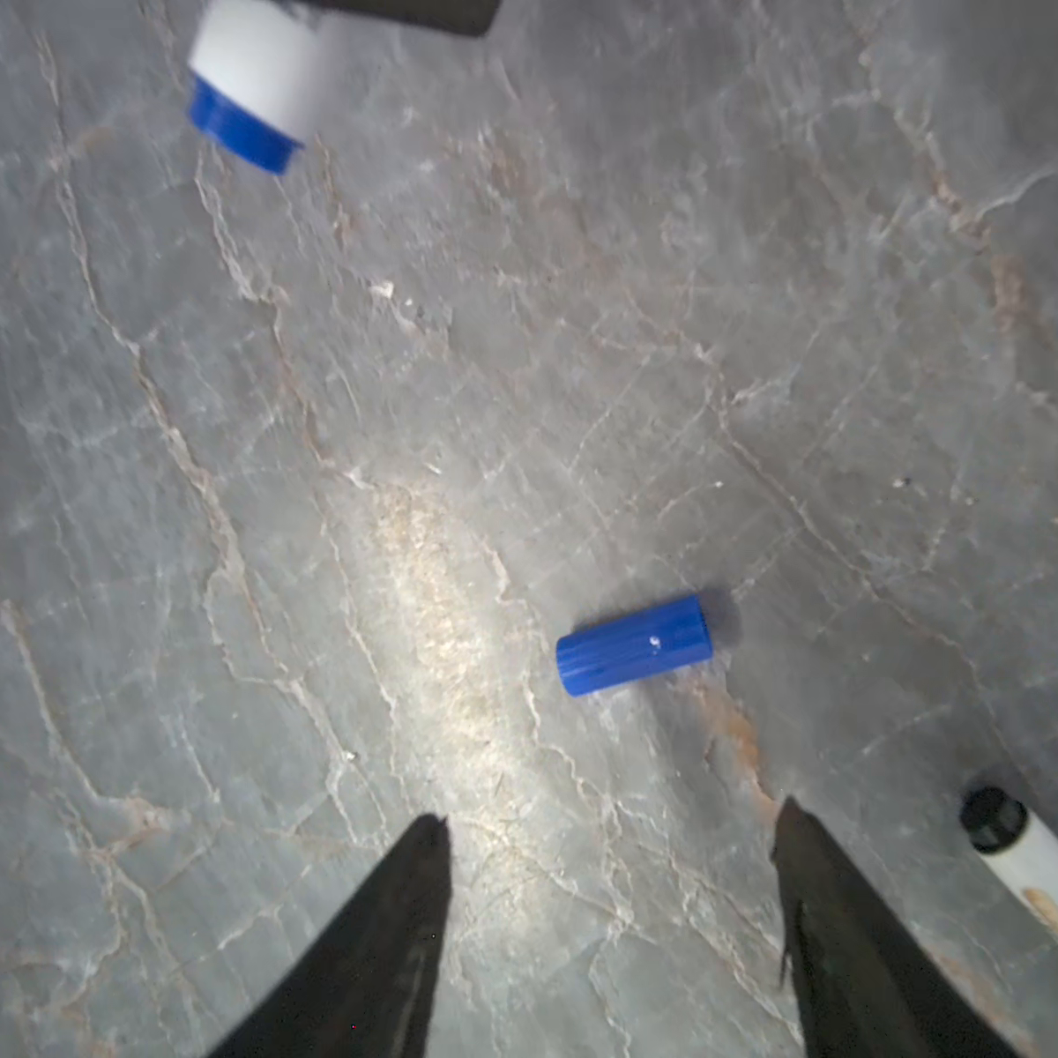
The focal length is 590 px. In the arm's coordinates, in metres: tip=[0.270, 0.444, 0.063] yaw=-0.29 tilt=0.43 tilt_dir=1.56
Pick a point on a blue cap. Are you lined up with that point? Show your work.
Blue cap: pixel (659, 641)
Going straight down, the gripper lands at: (632, 719)
Gap right in the image: about 0.006 m
Gap up in the image: about 0.022 m
Image right, in the arm's axes = (cos(yaw), sin(yaw)) = (cos(-0.29), sin(-0.29)) = (0.958, -0.286)
Image up, in the arm's axes = (-sin(yaw), cos(yaw)) = (0.286, 0.958)
Move = gap right * image right + gap up * image up = 0.006 * (0.958, -0.286) + 0.022 * (0.286, 0.958) = (0.012, 0.019) m
New position = tip + move = (0.270, 0.444) + (0.012, 0.019) = (0.282, 0.463) m
Length of the move = sqrt(0.012^2 + 0.019^2) = 0.022 m
Lined up (within 0.02 m)? 0.022 >= 0.02, so no
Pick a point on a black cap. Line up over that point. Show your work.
Black cap: pixel (994, 817)
Going straight down, the gripper lands at: (632, 719)
Gap right in the image: about 0.077 m
Gap up in the image: about -0.012 m
Image right, in the arm's axes = (cos(yaw), sin(yaw)) = (cos(-0.29), sin(-0.29)) = (0.958, -0.286)
Image up, in the arm's axes = (-sin(yaw), cos(yaw)) = (0.286, 0.958)
Move = gap right * image right + gap up * image up = 0.077 * (0.958, -0.286) + (-0.012) * (0.286, 0.958) = (0.070, -0.034) m
New position = tip + move = (0.270, 0.444) + (0.070, -0.034) = (0.340, 0.410) m
Length of the move = sqrt(0.070^2 + (-0.034)^2) = 0.078 m
Lined up before the move (within 0.02 m)? 0.078 >= 0.02, so no
